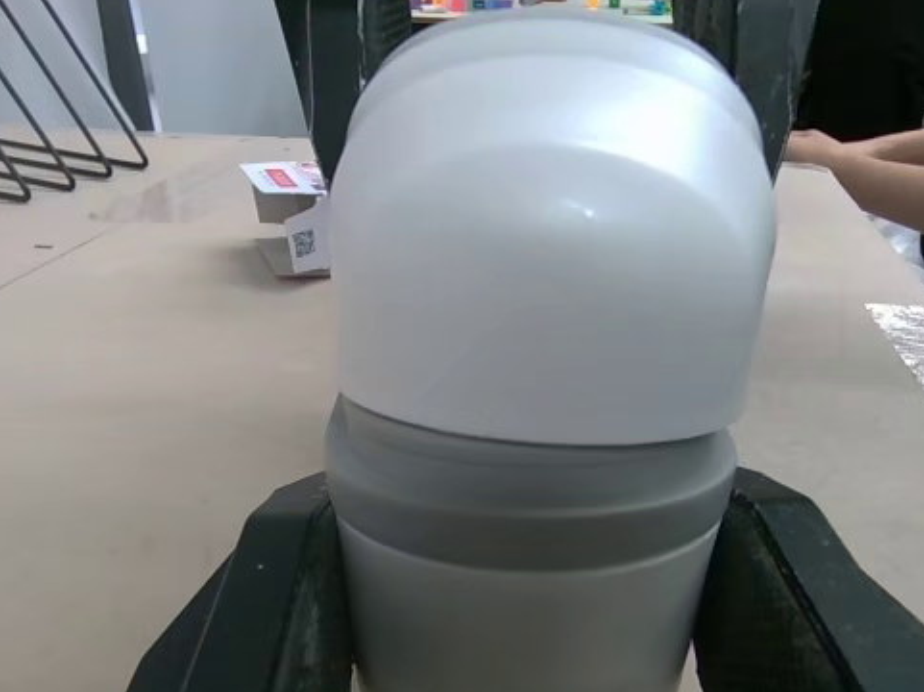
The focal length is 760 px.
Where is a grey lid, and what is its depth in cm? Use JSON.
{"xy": [429, 494], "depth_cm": 6.8}
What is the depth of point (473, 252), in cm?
6.0
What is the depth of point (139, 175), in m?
0.466
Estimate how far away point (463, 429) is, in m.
0.065
